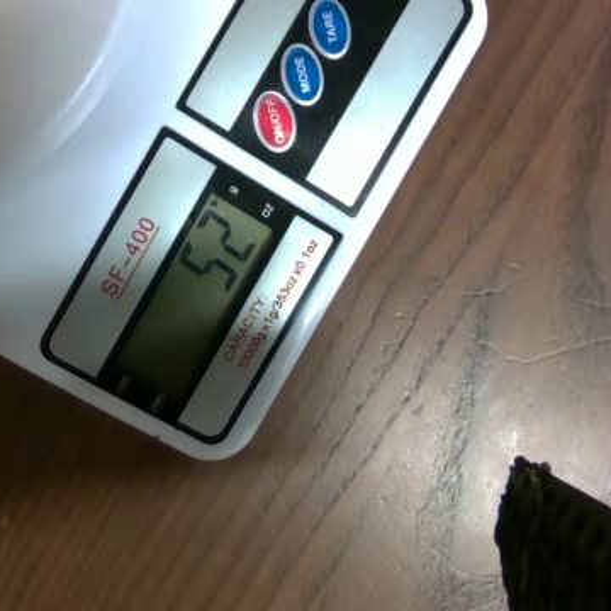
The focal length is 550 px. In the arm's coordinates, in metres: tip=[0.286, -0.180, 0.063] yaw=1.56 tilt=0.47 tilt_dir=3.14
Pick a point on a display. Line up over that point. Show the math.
Display: at (163, 362)
Going straight down, the gripper lands at: (245, 431)
Offset right in the picture ~ -0.022 m
Offset up in the picture ~ 0.019 m
Picture right, in the arm's axes = (cos(yaw), sin(yaw)) = (cos(1.56), sin(1.56)) = (0.011, 1.000)
Picture up, in the arm's axes = (-sin(yaw), cos(yaw)) = (-1.000, 0.011)
Move = offset right * picture right + offset up * picture up = -0.022 * (0.011, 1.000) + 0.019 * (-1.000, 0.011) = (-0.019, -0.022) m
Target = tip + move = (0.286, -0.180) + (-0.019, -0.022) = (0.267, -0.202) m
Length of the move = sqrt((-0.019)**2 + (-0.022)**2) = 0.029 m
Already lined up (within 0.02 m)? 0.029 >= 0.02, so no
